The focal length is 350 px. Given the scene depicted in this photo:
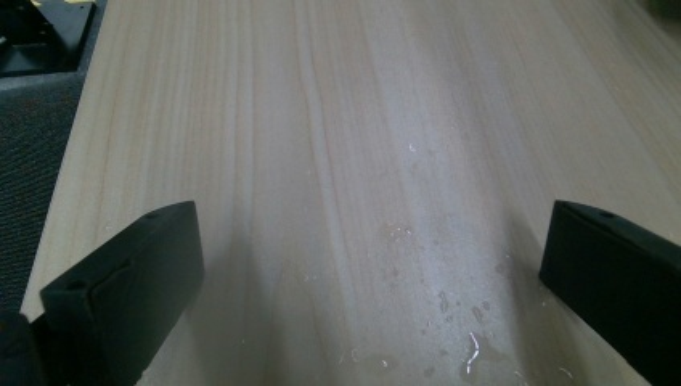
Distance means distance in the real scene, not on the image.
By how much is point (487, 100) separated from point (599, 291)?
0.08 m

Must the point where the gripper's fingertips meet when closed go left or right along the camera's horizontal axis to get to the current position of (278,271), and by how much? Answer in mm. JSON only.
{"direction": "left", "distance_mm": 26}

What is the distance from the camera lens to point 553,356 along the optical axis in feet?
0.28

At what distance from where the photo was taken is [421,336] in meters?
0.09

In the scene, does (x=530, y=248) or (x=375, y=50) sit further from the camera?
(x=375, y=50)

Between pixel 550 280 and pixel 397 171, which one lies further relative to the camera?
pixel 397 171

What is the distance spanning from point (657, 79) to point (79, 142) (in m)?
0.21

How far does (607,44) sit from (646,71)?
1.7 cm

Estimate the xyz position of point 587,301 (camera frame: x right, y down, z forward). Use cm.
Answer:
(5.1, 2.2, 7.1)

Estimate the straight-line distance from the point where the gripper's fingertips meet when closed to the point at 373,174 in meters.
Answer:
0.01

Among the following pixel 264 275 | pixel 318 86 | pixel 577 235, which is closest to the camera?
pixel 577 235

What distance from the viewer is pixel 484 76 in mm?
129

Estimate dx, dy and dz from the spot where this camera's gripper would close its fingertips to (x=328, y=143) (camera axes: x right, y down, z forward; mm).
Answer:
(-13, -25, 3)

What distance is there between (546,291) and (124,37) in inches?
6.87

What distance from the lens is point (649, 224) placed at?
10.2 cm

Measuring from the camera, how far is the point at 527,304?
9.2cm

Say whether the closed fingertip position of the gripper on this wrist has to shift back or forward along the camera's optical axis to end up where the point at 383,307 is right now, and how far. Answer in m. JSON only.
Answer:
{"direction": "back", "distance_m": 0.021}

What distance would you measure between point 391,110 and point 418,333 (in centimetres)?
7.3

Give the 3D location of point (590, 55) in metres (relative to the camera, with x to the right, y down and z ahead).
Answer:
(0.097, -0.053, 0.133)

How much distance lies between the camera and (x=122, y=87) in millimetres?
128

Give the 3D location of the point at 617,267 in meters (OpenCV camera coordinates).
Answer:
(0.052, 0.014, 0.064)

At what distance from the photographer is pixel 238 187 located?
10.9 centimetres

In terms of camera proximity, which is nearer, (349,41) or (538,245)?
(538,245)

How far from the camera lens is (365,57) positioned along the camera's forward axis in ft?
0.44

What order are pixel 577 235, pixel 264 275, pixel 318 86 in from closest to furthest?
pixel 577 235 → pixel 264 275 → pixel 318 86

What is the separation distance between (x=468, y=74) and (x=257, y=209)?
0.298ft

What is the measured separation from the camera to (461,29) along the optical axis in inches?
5.51
